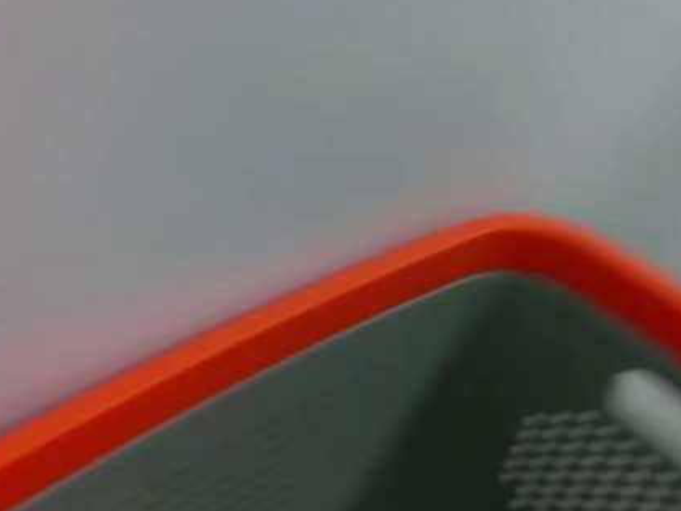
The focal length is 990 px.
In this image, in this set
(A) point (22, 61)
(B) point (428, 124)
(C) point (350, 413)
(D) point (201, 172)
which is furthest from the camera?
(C) point (350, 413)

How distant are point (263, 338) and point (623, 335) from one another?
15.2 cm

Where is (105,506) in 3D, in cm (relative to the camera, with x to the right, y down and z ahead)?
(-7.6, 8.2, 33.3)

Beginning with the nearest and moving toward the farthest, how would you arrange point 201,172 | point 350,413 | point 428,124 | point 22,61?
point 22,61, point 201,172, point 428,124, point 350,413

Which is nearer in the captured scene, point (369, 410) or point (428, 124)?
point (428, 124)

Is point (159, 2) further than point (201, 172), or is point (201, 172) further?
point (201, 172)

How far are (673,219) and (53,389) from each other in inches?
14.31

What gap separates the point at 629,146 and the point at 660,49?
0.168ft

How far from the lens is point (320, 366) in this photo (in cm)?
36.2

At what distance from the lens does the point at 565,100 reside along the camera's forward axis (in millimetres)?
391

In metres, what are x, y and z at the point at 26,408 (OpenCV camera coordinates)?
(-0.094, 0.046, 0.308)

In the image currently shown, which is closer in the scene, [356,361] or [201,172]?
[201,172]

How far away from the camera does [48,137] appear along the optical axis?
0.825ft

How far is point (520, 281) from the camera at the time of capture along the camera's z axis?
400 millimetres

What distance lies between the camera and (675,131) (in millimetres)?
473

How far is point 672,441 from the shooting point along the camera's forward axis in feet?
1.326

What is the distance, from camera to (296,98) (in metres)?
0.294

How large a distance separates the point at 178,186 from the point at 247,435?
112 mm

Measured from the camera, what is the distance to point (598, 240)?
39.0cm

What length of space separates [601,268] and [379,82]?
13.0 cm

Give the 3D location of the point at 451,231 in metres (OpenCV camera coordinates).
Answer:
(0.042, -0.009, 0.378)

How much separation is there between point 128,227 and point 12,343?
0.046 m

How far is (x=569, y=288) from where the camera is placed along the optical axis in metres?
0.397
